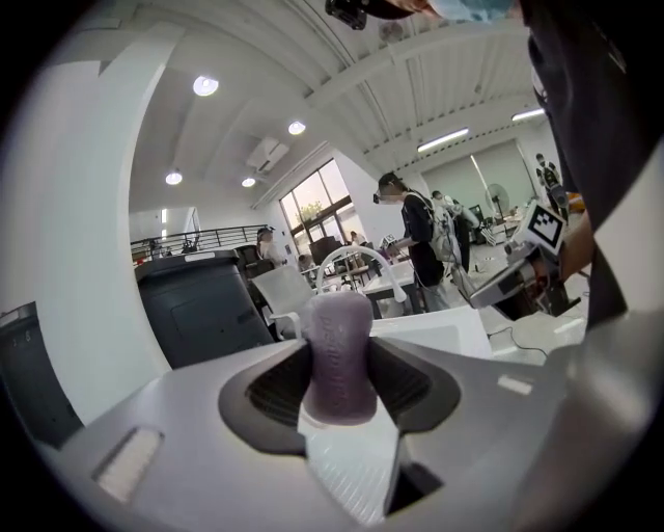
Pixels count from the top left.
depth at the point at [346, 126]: 1.830m
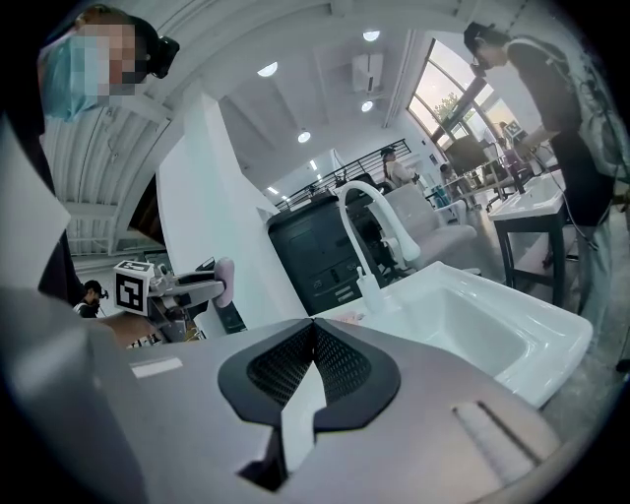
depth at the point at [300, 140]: 4.960m
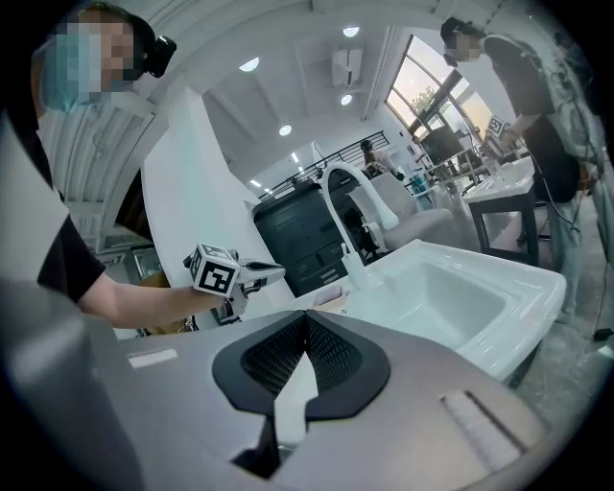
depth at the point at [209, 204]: 0.589m
